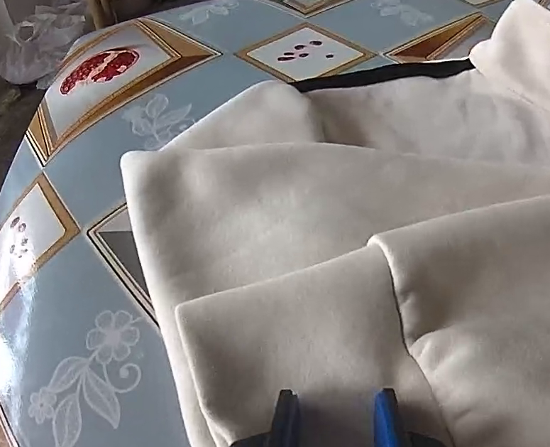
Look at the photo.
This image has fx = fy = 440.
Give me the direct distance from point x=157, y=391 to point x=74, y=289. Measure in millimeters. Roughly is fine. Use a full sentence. The vector from point x=157, y=391 to point x=74, y=289 has a length of 62 mm.
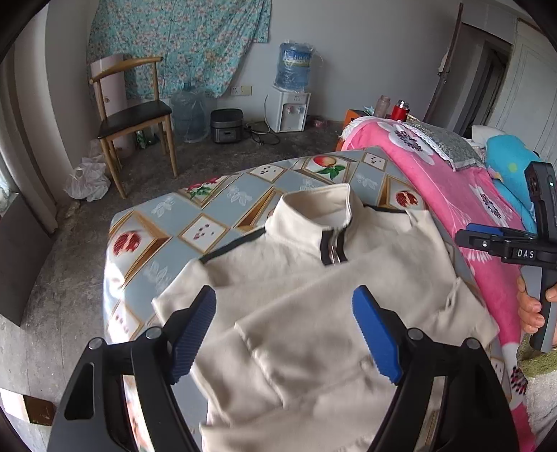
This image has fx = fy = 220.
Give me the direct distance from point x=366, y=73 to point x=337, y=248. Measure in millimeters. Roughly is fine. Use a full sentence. The vector from point x=366, y=73 to point x=337, y=248 has a length of 2030 mm.
